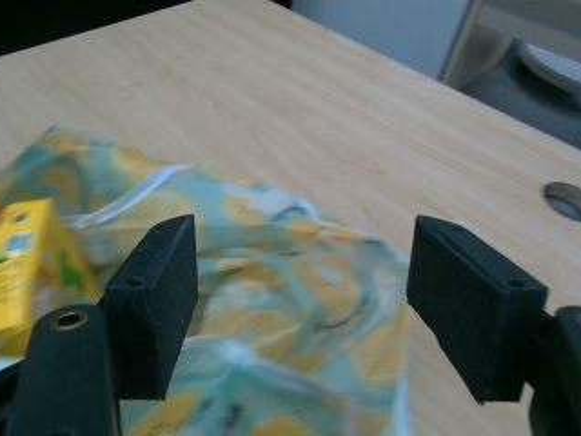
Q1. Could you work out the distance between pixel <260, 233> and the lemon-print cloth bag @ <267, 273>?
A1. 2.4 cm

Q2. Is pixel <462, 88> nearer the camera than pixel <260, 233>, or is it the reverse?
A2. pixel <260, 233>

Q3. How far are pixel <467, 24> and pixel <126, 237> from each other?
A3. 141.5 cm

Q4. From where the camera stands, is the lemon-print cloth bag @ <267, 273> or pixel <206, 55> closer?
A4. the lemon-print cloth bag @ <267, 273>

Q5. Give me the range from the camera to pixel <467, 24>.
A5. 129.2 cm

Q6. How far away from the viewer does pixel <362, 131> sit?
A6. 40.4 cm

